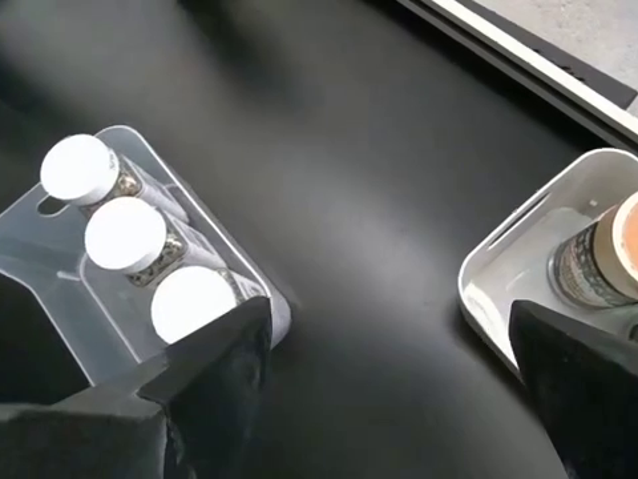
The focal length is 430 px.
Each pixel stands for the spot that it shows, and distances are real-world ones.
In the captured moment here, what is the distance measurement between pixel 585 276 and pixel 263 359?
222mm

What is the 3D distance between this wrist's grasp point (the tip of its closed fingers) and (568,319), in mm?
40

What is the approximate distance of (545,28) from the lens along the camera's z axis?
4.175 feet

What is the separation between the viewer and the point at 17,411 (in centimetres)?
3.9

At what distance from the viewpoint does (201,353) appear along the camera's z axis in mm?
76

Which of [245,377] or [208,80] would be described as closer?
[245,377]

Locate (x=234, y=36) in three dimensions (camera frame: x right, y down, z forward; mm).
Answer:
(-83, -201, 432)

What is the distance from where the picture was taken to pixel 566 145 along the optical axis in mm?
336

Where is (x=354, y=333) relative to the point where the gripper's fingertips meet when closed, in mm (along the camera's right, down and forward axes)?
(9, 53, 223)

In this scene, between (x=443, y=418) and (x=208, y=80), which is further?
(x=208, y=80)

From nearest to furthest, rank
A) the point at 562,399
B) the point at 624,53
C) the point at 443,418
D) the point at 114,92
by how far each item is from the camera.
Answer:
the point at 562,399 → the point at 443,418 → the point at 114,92 → the point at 624,53

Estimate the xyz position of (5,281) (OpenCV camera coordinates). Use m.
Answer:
(-0.278, 0.037, 0.400)

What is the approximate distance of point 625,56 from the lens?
120.2 cm

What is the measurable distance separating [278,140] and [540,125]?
0.226 metres

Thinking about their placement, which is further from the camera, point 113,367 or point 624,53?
point 624,53

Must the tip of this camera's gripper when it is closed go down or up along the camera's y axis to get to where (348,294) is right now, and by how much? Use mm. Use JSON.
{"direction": "down", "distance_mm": 24}

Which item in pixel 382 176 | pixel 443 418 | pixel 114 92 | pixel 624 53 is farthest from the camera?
pixel 624 53

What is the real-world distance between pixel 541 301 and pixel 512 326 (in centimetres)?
23.5

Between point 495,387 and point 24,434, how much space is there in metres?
0.317

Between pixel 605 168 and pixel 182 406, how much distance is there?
29.2cm

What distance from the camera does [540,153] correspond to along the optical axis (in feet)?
1.115

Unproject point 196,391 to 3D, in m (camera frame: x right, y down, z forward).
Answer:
(-0.019, 0.024, 0.069)

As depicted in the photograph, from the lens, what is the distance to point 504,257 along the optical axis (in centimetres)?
31.9

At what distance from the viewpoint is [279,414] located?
325 millimetres

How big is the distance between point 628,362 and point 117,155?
1.014ft

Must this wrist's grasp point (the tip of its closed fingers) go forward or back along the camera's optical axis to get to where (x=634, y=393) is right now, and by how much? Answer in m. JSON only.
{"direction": "back", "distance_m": 0.047}

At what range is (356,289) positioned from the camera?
0.340 m
